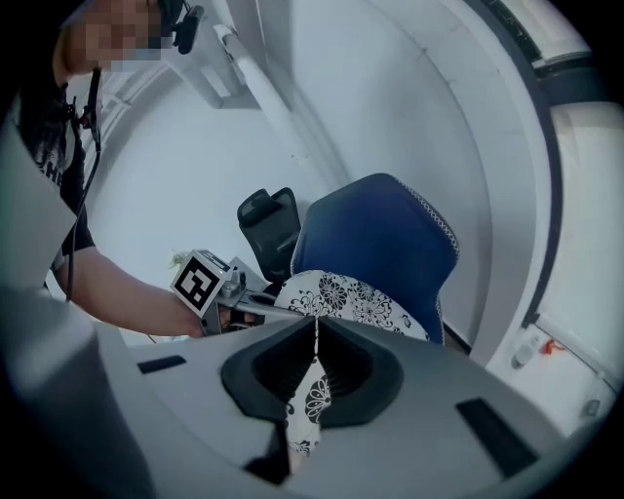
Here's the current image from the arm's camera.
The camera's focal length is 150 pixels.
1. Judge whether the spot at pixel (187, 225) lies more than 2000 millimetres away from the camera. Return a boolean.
false
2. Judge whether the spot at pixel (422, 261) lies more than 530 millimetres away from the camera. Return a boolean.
false
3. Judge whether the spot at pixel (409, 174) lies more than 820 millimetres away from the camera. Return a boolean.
false
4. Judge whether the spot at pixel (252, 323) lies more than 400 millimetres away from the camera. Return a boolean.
false
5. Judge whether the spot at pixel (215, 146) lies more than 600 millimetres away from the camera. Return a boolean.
true
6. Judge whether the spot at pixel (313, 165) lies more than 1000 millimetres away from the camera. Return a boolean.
false
